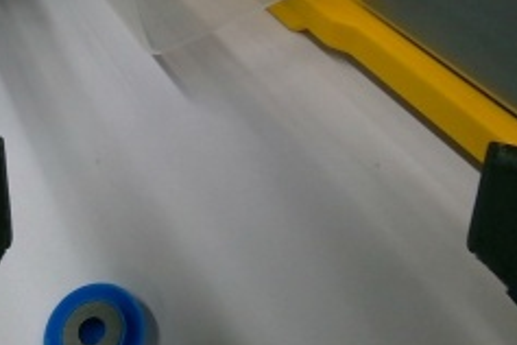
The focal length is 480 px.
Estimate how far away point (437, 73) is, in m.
0.170
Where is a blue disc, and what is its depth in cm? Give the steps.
Position in the image: (97, 330)
Edge pixels: (44, 331), (145, 331)
Size in pixels = 145 - 44 = 101 px
Real size ≈ 3.0 cm
Distance from the camera = focal length × real size / size in pixels = 480 × 3.0 / 101 = 14.3 cm
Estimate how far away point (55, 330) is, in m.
0.139
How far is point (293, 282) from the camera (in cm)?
14.9
